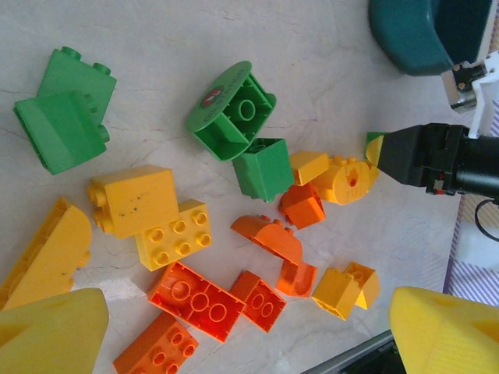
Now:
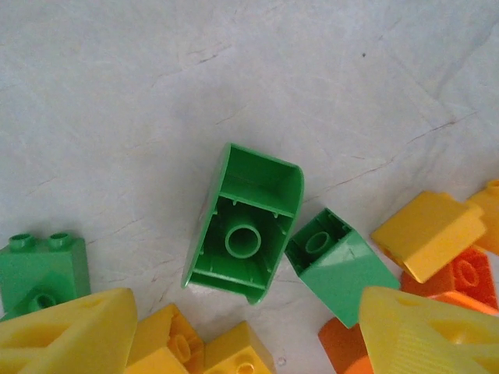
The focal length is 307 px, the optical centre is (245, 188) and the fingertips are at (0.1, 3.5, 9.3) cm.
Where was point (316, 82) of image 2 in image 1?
[271, 65]
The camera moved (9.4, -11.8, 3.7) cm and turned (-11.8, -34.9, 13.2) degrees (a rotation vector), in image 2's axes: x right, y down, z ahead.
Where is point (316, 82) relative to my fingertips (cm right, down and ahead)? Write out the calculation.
Match in image 1: (271, 65)
Lens distortion: small
Corrected for the turn = (271, 65) rotated by (11.8, 34.9, -13.2) degrees = (463, -97)
Disparity in y = -97 - 82 = -179 px
Pixels from centre = -97 - 188 = -285 px
Depth = (focal length · move down - pixels from centre · move ahead) / disparity = (307 · (-11.8) - (-285) · 3.7) / (-179) = (-3622.6 - (-1054.5)) / (-179) = -2568.1 / (-179) = 14.3 cm
Right of the camera = (x - centre x) · depth / focal length = (316 - 245) · 14.3 / 307 = 3.3 cm
Down from the camera = (y - centre y) · depth / focal length = (82 - 188) · 14.3 / 307 = -4.9 cm
From the fingertips = (right, down, depth) - fingertips = (3.3, -4.9, 14.3) - (0.1, 3.5, 9.3) = (3.2, -8.4, 5.0) cm
Is that point where the fingertips would close? no
